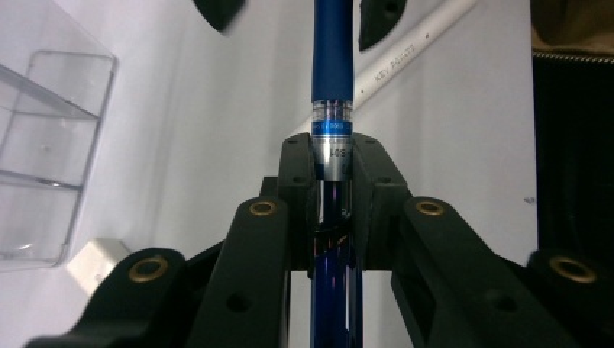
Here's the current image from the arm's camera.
depth check: the blue pen at (333,65) beyond the spot at (524,193)? True or false? False.
depth check: the spot at (148,244) beyond the spot at (342,123)? True or false? True.
depth check: the spot at (222,18) beyond the spot at (188,219)? True or false? False.
